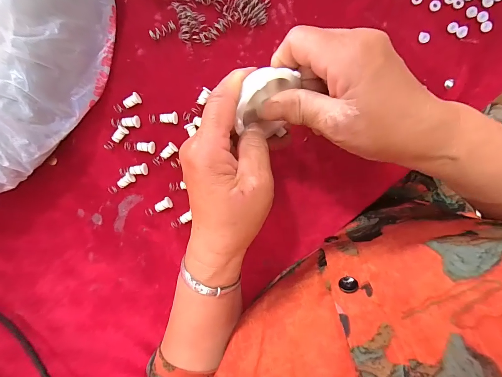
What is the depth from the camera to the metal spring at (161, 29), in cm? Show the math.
Edges: (150, 36), (175, 24)
Physical size across the view: about 2.7 cm
Apparent size = sqrt((175 - 150)^2 + (36 - 24)^2) = 28 px
Focal length: about 280 px
Depth = focal length * physical size / apparent size = 280 * 2.7 / 28 = 27.0 cm
